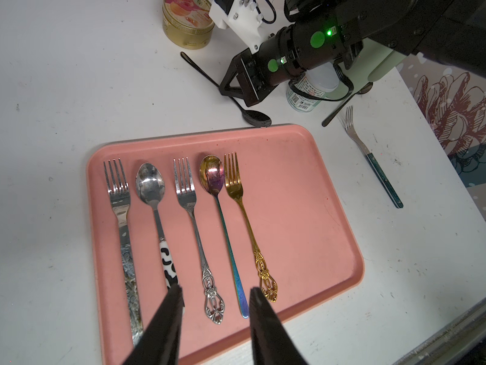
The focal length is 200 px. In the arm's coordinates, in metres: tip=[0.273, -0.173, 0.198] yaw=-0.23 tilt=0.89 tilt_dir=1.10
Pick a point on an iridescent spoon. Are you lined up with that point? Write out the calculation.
Iridescent spoon: pixel (212, 172)
Where the gripper would land if lowered straight down: (177, 276)
Gap right in the image ≈ 0.039 m
Gap up in the image ≈ 0.129 m
Image right, in the arm's axes = (cos(yaw), sin(yaw)) = (cos(-0.23), sin(-0.23)) = (0.974, -0.228)
Image up, in the arm's axes = (-sin(yaw), cos(yaw)) = (0.228, 0.974)
Move = gap right × image right + gap up × image up = 0.039 × (0.974, -0.228) + 0.129 × (0.228, 0.974) = (0.067, 0.117) m
Goal = tip + move = (0.273, -0.173) + (0.067, 0.117) = (0.340, -0.056) m
Length of the move = √(0.067² + 0.117²) = 0.135 m
Lined up (within 0.02 m)? 0.135 ≥ 0.02, so no
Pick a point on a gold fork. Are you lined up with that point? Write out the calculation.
Gold fork: pixel (237, 196)
Where the gripper would land if lowered straight down: (177, 276)
Gap right in the image ≈ 0.085 m
Gap up in the image ≈ 0.104 m
Image right, in the arm's axes = (cos(yaw), sin(yaw)) = (cos(-0.23), sin(-0.23)) = (0.974, -0.228)
Image up, in the arm's axes = (-sin(yaw), cos(yaw)) = (0.228, 0.974)
Move = gap right × image right + gap up × image up = 0.085 × (0.974, -0.228) + 0.104 × (0.228, 0.974) = (0.107, 0.082) m
Goal = tip + move = (0.273, -0.173) + (0.107, 0.082) = (0.380, -0.091) m
Length of the move = √(0.107² + 0.082²) = 0.135 m
Lined up (within 0.02 m)? 0.135 ≥ 0.02, so no
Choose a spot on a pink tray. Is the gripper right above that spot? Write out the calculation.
Pink tray: pixel (293, 205)
Where the gripper would land if lowered straight down: (177, 276)
Gap right in the image ≈ 0.184 m
Gap up in the image ≈ 0.099 m
Image right, in the arm's axes = (cos(yaw), sin(yaw)) = (cos(-0.23), sin(-0.23)) = (0.974, -0.228)
Image up, in the arm's axes = (-sin(yaw), cos(yaw)) = (0.228, 0.974)
Move = gap right × image right + gap up × image up = 0.184 × (0.974, -0.228) + 0.099 × (0.228, 0.974) = (0.202, 0.054) m
Goal = tip + move = (0.273, -0.173) + (0.202, 0.054) = (0.475, -0.119) m
Length of the move = √(0.202² + 0.054²) = 0.209 m
Lined up (within 0.02 m)? 0.209 ≥ 0.02, so no
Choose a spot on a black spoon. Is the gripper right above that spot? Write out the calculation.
Black spoon: pixel (256, 117)
Where the gripper would land if lowered straight down: (177, 276)
Gap right in the image ≈ 0.123 m
Gap up in the image ≈ 0.245 m
Image right, in the arm's axes = (cos(yaw), sin(yaw)) = (cos(-0.23), sin(-0.23)) = (0.974, -0.228)
Image up, in the arm's axes = (-sin(yaw), cos(yaw)) = (0.228, 0.974)
Move = gap right × image right + gap up × image up = 0.123 × (0.974, -0.228) + 0.245 × (0.228, 0.974) = (0.176, 0.211) m
Goal = tip + move = (0.273, -0.173) + (0.176, 0.211) = (0.449, 0.038) m
Length of the move = √(0.176² + 0.211²) = 0.275 m
Lined up (within 0.02 m)? 0.275 ≥ 0.02, so no
